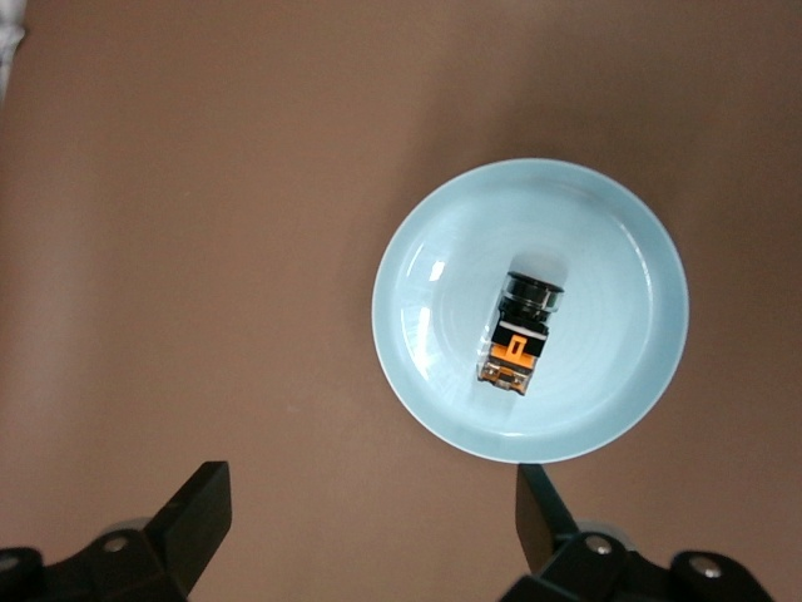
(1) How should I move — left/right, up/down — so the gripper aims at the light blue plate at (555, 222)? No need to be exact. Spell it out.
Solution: ten centimetres right, ten centimetres up
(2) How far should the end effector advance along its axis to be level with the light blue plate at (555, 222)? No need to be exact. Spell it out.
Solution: fourteen centimetres
